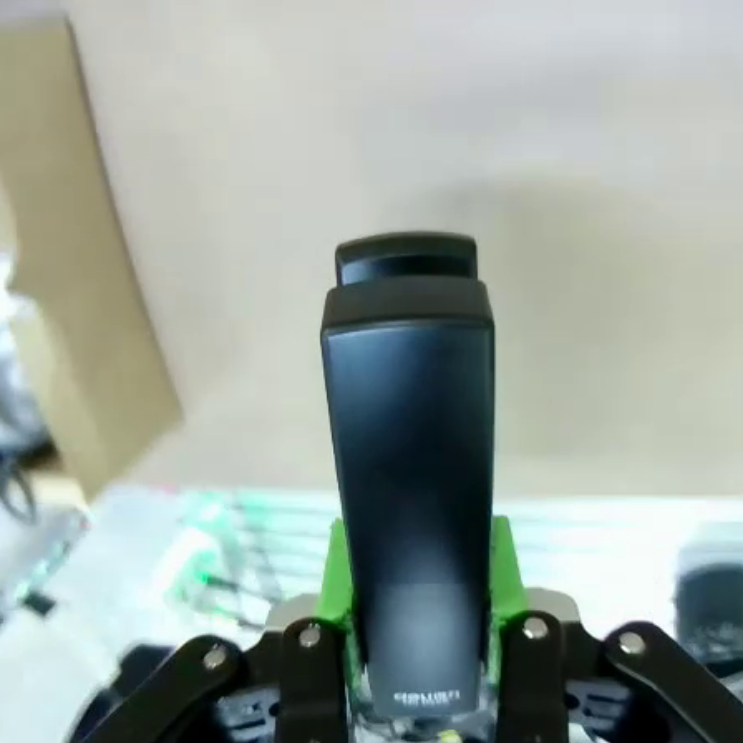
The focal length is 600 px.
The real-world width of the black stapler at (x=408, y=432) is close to 2.8 cm.
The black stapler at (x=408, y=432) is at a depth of 10.4 cm.
